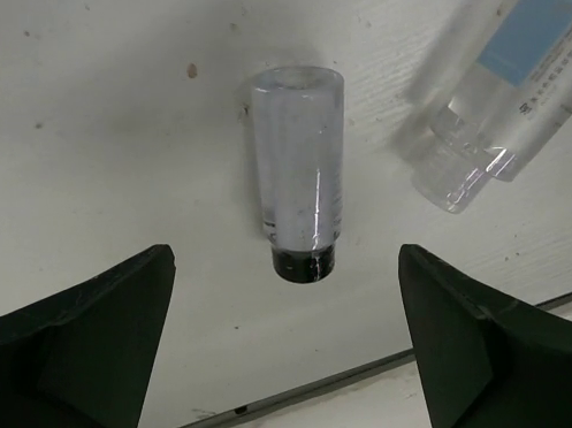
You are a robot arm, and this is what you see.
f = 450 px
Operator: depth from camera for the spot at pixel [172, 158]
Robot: Approx. 20.2 centimetres
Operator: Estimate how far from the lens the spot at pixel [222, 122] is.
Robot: Approx. 19.3 centimetres
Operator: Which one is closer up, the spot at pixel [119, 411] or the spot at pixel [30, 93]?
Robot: The spot at pixel [119, 411]
